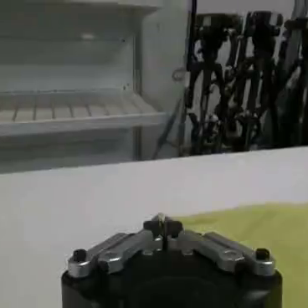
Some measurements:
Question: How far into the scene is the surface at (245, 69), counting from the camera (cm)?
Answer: 113.6 cm.

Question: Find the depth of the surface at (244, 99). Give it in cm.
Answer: 126.1 cm.

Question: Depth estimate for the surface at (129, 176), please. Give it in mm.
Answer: 424 mm.

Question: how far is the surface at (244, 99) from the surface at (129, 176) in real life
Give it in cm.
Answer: 98.7 cm.

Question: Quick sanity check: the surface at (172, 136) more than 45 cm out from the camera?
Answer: Yep.

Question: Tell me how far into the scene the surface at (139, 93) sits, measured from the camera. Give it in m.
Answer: 1.184 m.

